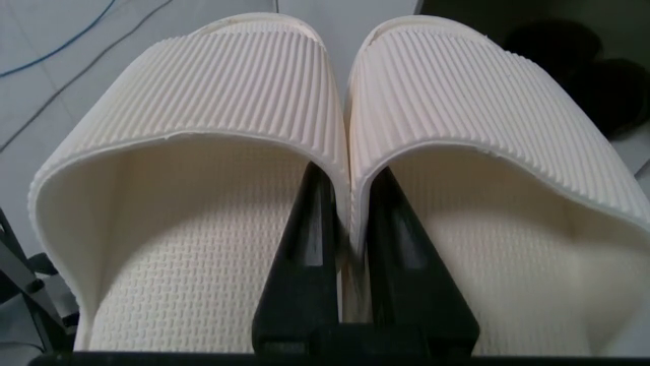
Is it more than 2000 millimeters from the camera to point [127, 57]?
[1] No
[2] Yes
1
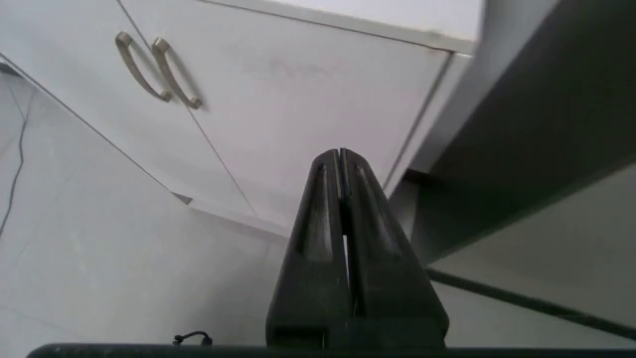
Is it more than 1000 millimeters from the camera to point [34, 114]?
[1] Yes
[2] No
1
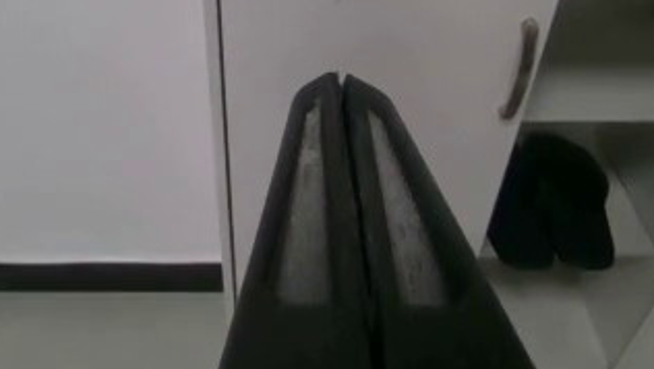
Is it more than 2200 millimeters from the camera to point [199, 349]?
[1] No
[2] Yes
1
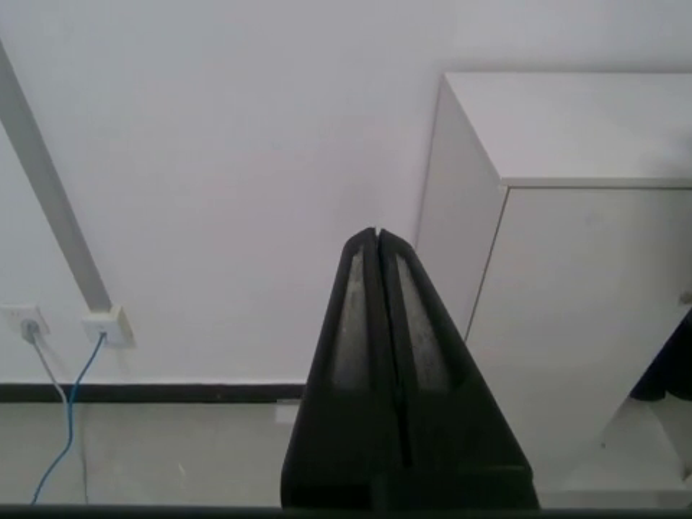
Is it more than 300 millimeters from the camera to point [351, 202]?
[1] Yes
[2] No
1
